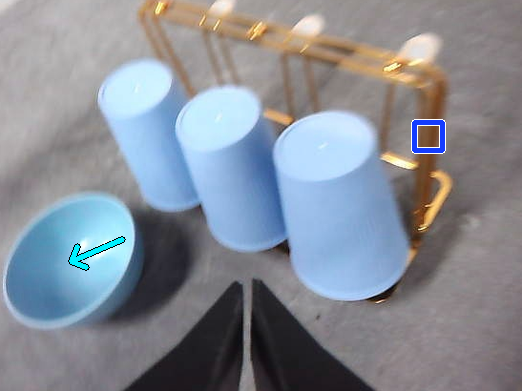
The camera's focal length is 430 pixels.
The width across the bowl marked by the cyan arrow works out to 118 millimetres.
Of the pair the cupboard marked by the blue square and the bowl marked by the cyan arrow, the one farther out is the bowl.
